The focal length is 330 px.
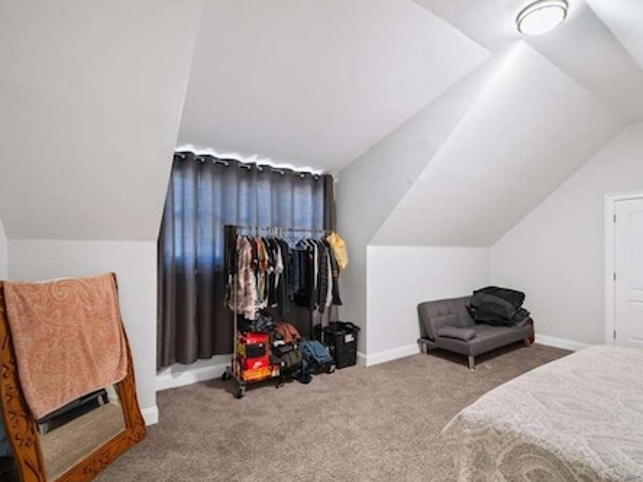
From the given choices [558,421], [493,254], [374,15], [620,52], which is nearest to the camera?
[558,421]

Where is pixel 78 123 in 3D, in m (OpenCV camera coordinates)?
(-1.26, -0.61, 1.82)

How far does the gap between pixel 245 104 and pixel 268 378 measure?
2438 millimetres

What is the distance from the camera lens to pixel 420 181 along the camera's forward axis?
3.08 meters

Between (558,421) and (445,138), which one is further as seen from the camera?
(445,138)

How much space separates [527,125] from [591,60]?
68 cm

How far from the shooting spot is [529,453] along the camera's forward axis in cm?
115

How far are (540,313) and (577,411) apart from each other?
3.64 m

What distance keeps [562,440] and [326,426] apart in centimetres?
161

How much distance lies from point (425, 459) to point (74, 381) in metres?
2.08

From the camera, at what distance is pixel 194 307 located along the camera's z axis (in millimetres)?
3127

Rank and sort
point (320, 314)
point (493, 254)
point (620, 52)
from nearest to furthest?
point (620, 52)
point (320, 314)
point (493, 254)

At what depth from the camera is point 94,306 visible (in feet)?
6.92

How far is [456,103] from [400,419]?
2535 mm

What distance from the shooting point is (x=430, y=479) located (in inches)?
68.6

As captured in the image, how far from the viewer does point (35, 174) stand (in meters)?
1.91

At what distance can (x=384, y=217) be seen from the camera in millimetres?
3400

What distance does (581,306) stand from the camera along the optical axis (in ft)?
13.0

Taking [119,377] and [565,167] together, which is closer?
[119,377]

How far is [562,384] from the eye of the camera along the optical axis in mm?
1572

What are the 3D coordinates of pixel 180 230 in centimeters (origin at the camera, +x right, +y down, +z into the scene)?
(-128, -8, 309)

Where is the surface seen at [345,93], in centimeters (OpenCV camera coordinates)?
(20, -113, 258)
